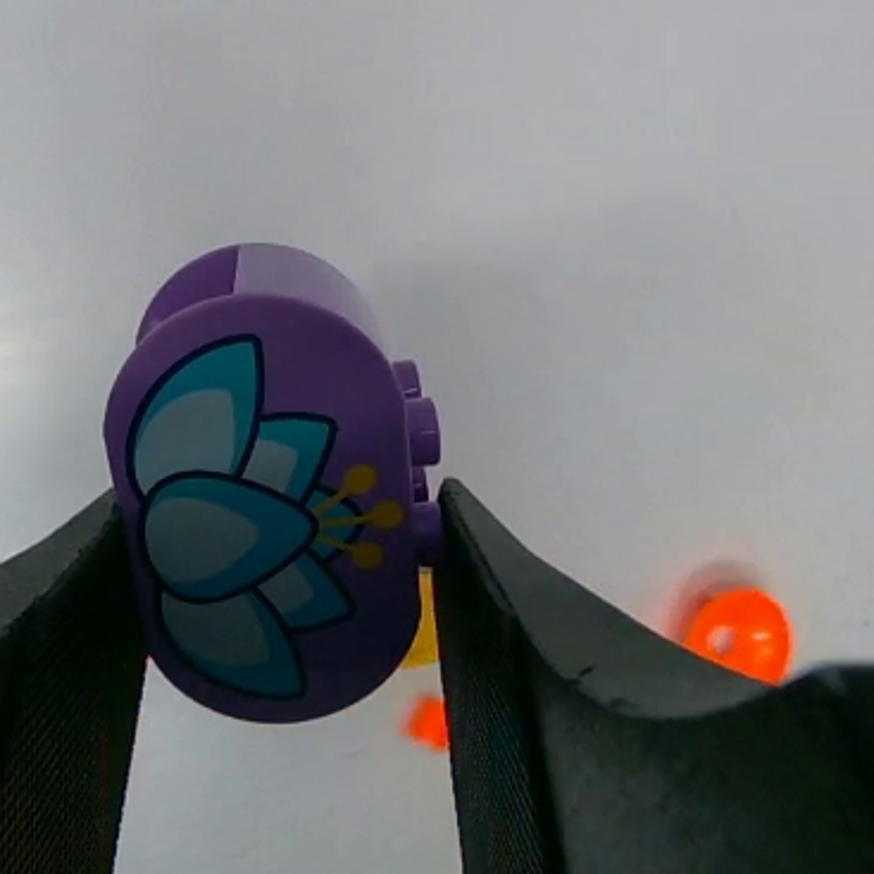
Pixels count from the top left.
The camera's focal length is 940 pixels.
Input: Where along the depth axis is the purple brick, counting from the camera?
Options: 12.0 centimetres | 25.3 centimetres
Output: 12.0 centimetres
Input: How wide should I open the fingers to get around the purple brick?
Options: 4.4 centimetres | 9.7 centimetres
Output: 4.4 centimetres
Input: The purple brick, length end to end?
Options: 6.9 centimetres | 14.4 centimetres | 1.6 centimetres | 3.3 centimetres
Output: 6.9 centimetres
